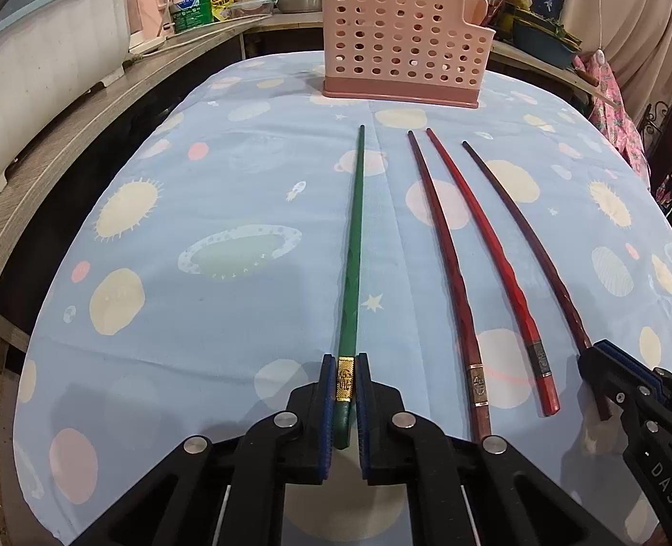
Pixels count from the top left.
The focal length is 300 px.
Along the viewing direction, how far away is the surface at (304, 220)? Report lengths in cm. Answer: About 17.6 cm
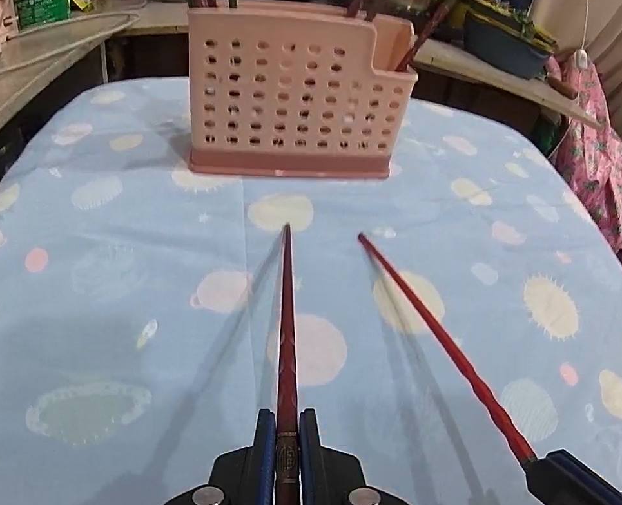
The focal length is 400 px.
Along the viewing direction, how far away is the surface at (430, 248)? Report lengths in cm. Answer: About 30.8 cm
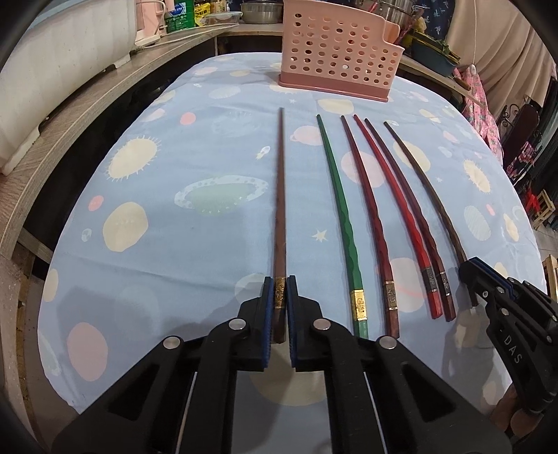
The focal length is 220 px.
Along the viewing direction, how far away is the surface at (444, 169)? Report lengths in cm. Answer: About 20.3 cm
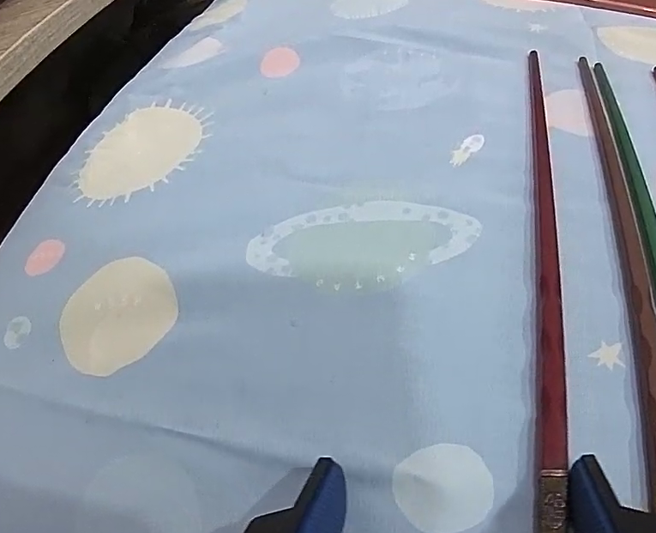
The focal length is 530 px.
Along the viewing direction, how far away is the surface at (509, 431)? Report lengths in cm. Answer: About 12.2 cm
